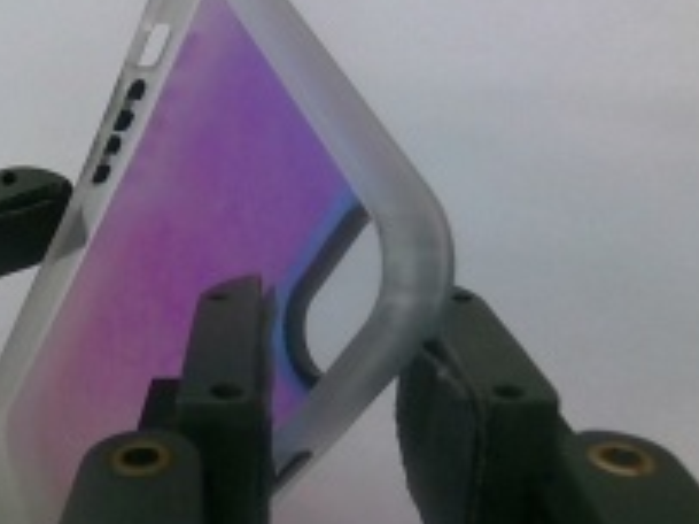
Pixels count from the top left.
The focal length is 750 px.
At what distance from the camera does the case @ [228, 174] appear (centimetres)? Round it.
12 centimetres
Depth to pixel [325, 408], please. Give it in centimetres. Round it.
9 centimetres
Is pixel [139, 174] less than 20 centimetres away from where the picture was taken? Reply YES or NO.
YES
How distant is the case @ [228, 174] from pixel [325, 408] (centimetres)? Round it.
5 centimetres
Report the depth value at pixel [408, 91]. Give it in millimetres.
285 millimetres
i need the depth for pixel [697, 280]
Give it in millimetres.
216 millimetres
